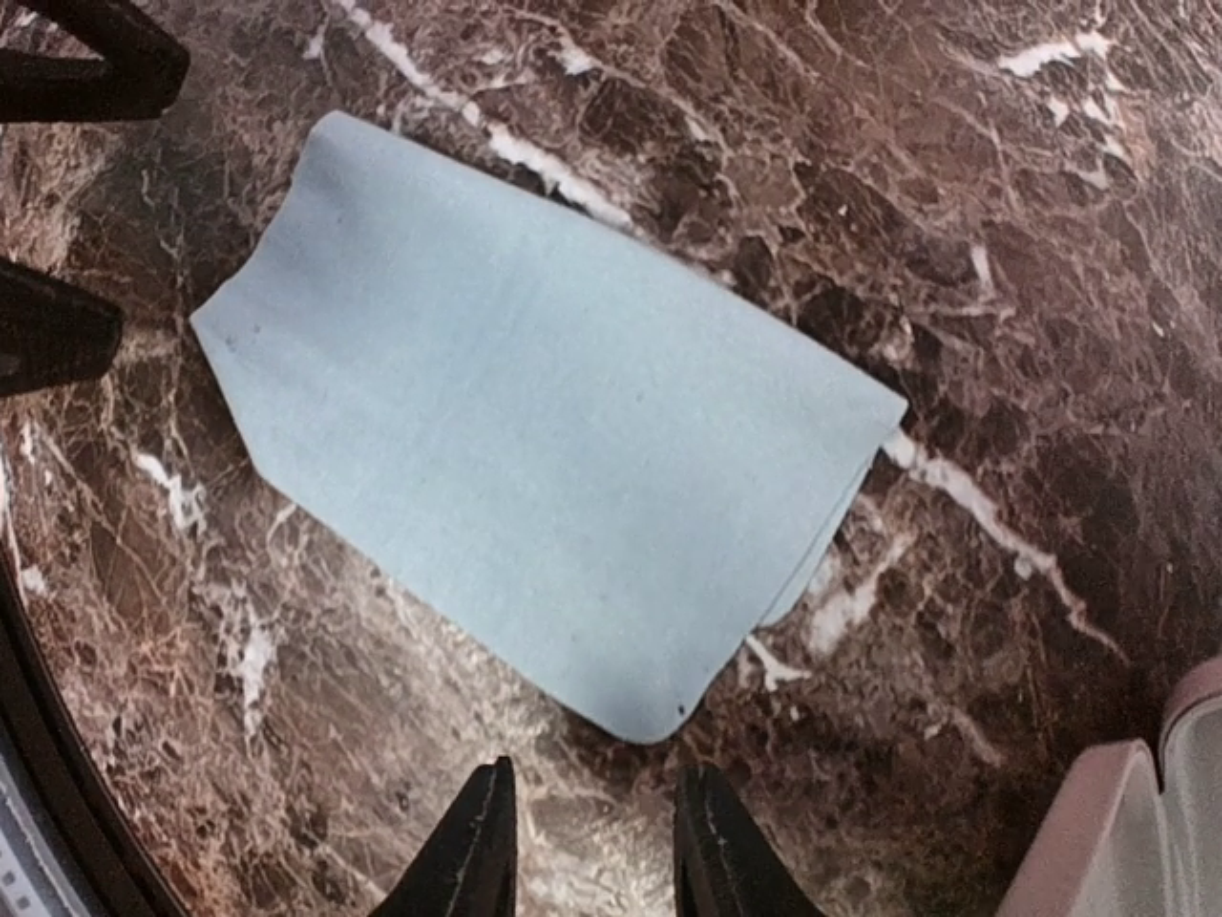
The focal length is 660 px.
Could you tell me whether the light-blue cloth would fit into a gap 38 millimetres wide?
No
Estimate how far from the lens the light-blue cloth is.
Approximately 120 millimetres
